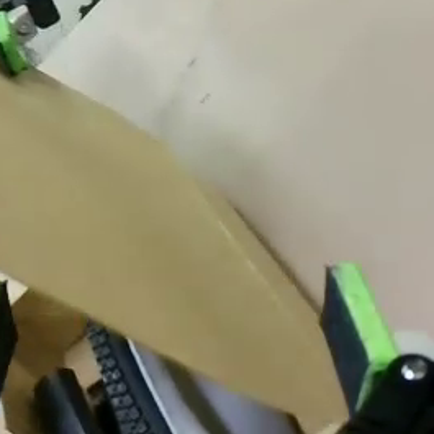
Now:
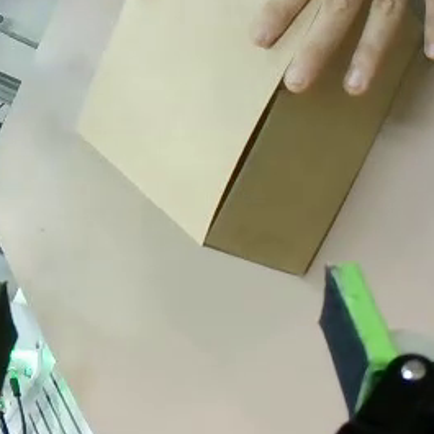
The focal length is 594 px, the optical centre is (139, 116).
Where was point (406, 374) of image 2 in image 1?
on the gripper
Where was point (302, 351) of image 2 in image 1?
out of view
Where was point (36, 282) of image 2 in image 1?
out of view
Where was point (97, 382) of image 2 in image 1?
out of view
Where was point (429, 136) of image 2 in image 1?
out of view
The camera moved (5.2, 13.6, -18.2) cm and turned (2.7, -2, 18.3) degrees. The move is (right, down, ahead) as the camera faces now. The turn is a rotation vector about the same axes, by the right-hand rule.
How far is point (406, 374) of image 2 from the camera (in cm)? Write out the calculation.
Same point in image 1: it moves with the camera, so can't triangulate
Estimated depth ≈ 8.9 cm
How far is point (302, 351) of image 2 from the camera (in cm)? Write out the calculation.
Same point in image 1: out of view, so can't triangulate
Estimated depth ≈ 34.0 cm
